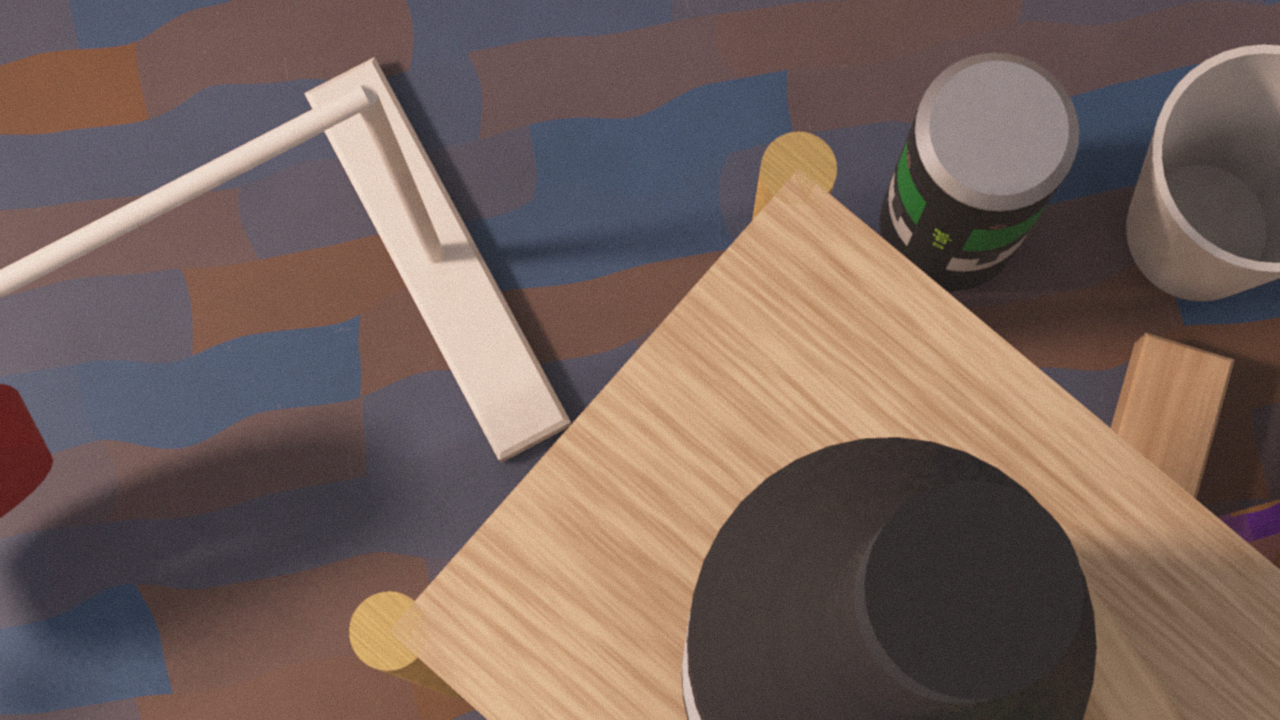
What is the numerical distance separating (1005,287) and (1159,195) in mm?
109

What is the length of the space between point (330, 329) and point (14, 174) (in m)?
0.137

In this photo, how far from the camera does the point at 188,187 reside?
0.653 m

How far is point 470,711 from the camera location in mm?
842

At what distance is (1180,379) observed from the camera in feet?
2.748

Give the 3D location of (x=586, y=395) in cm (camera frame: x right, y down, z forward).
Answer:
(-2.0, 1.3, 86.2)

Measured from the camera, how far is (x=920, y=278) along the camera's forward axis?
0.630 m

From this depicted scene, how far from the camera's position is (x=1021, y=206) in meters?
0.740

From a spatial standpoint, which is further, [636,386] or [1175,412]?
[1175,412]

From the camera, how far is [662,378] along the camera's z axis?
62.6 centimetres

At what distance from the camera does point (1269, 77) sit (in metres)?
0.792

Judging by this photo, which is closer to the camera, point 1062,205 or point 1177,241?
point 1177,241

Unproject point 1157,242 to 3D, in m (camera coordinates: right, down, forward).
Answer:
(0.183, -0.041, 0.811)

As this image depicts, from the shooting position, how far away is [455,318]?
0.856 meters

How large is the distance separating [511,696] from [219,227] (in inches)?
12.79

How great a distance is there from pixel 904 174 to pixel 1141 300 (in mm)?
137

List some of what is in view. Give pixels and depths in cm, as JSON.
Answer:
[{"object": "can", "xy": [978, 167], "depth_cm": 73.8}, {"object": "bottle", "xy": [898, 612], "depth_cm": 31.4}]

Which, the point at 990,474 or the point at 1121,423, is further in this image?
the point at 1121,423
